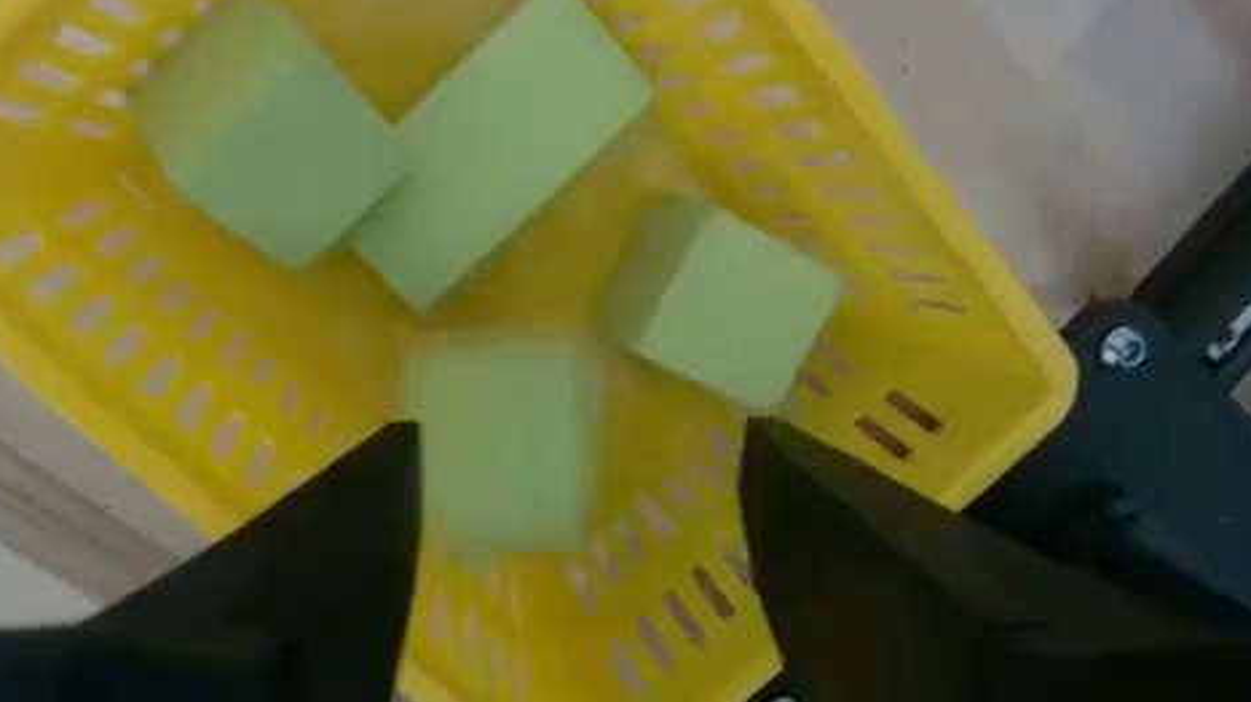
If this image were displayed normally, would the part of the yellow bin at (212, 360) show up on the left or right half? left
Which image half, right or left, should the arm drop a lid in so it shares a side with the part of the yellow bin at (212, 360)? left
